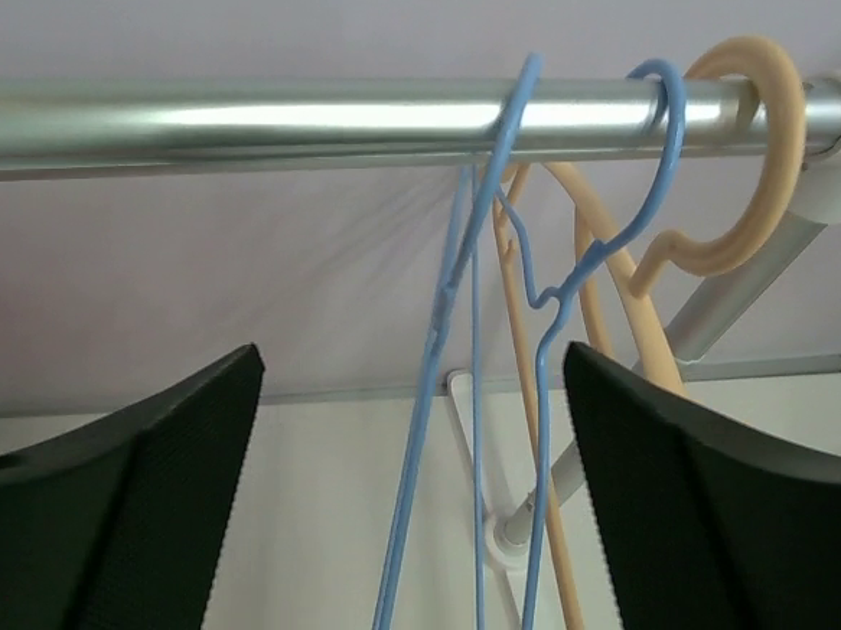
<question>Before grasping the silver metal rail at pixel (240, 118), should you move the gripper right?</question>
<answer>no</answer>
<question>How far in front of the tool tip does the silver metal rail at pixel (240, 118) sit along the tool axis, ignoring sideways offset?</question>
<answer>19 millimeters</answer>
